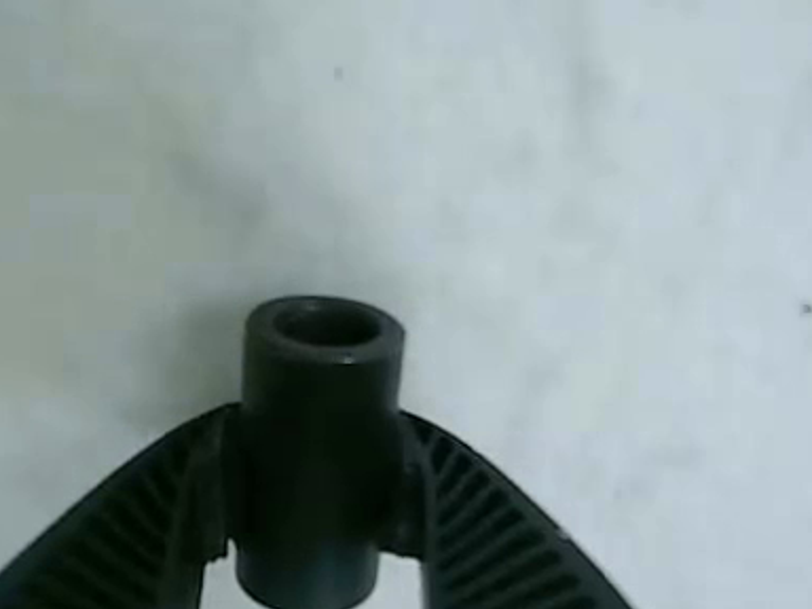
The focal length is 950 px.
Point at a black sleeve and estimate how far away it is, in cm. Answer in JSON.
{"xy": [324, 368], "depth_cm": 11.7}
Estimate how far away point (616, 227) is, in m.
0.144
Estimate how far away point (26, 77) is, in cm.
13.3
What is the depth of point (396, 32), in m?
0.132
